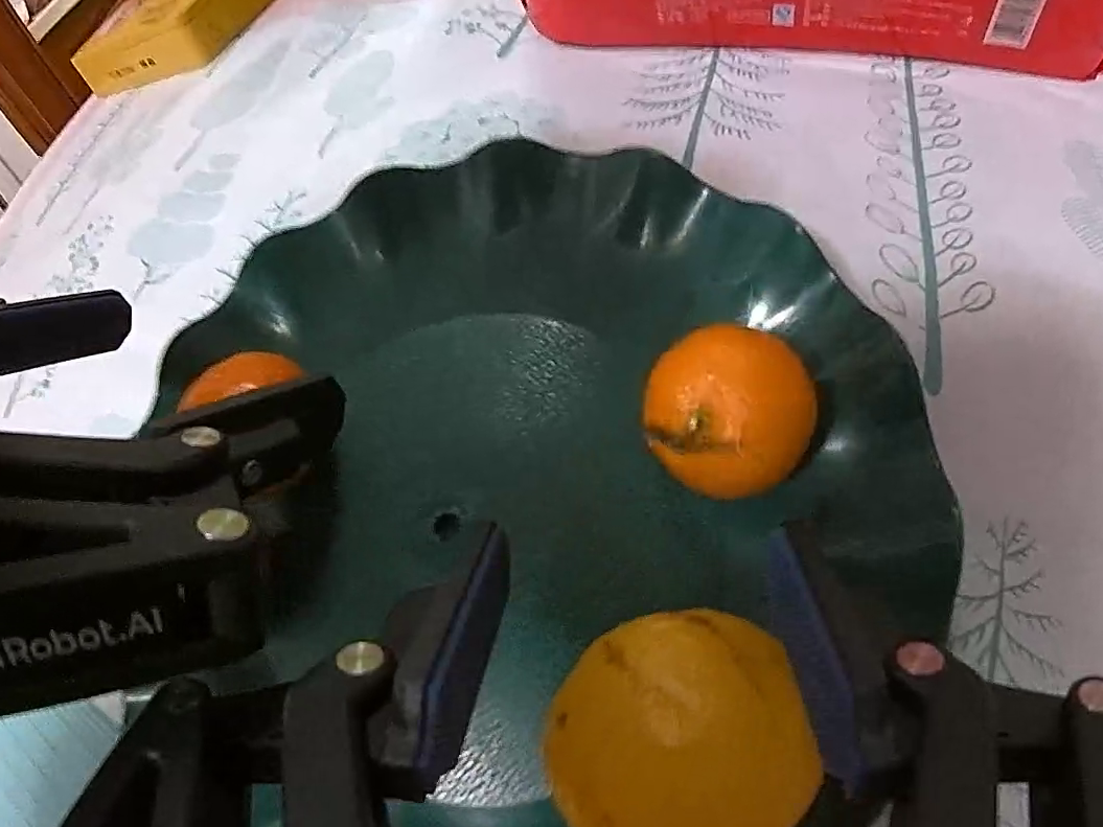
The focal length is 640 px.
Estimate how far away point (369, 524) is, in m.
0.164
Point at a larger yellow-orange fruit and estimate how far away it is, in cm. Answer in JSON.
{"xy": [678, 745], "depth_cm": 8.9}
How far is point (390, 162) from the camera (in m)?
0.242
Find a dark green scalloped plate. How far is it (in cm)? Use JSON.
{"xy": [491, 306], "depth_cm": 19.2}
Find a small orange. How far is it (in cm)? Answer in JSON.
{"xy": [730, 406], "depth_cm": 13.6}
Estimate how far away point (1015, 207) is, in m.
0.198
